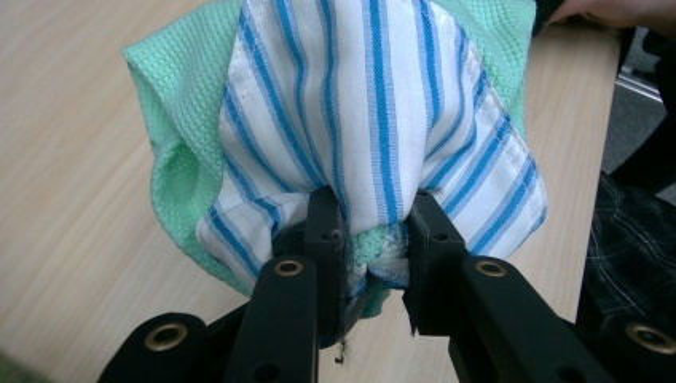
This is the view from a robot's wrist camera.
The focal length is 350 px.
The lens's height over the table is 26.0 centimeters.
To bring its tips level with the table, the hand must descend 15.2 centimeters.
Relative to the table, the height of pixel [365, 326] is 0.0 centimeters.
